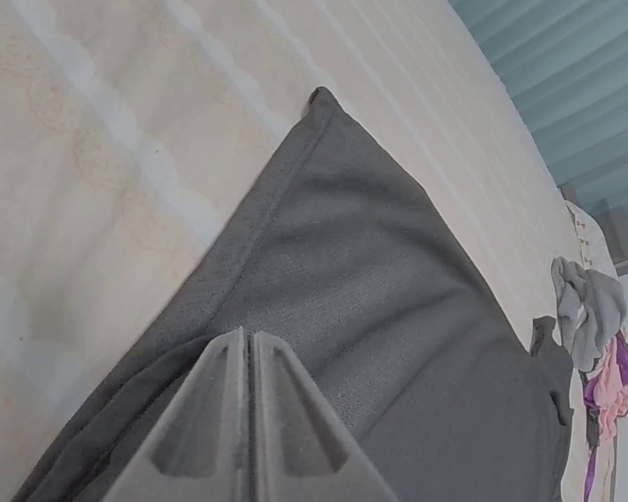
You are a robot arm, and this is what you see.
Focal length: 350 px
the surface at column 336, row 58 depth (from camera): 25.2 centimetres
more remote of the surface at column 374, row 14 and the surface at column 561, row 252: the surface at column 561, row 252
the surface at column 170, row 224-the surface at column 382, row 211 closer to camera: the surface at column 170, row 224
